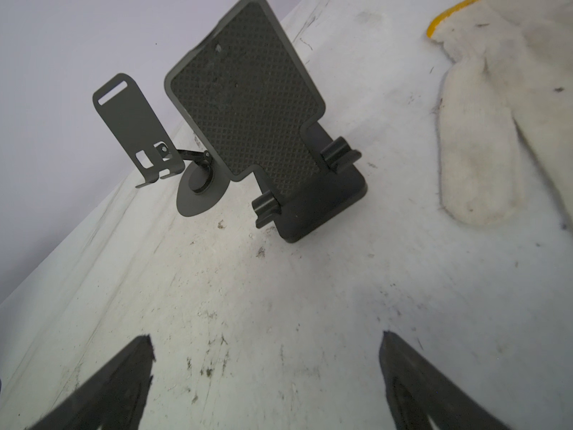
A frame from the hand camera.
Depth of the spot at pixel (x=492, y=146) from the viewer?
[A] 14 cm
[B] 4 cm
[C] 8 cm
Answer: [A] 14 cm
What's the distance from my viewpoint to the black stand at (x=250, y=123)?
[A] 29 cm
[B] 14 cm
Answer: [B] 14 cm
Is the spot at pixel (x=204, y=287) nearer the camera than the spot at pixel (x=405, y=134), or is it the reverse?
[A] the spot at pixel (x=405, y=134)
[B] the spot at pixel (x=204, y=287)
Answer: [A] the spot at pixel (x=405, y=134)
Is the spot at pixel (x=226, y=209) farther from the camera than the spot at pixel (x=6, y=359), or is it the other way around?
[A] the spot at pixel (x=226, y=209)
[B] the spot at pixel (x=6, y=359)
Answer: [B] the spot at pixel (x=6, y=359)
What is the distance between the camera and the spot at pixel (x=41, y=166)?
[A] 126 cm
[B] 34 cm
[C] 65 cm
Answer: [B] 34 cm
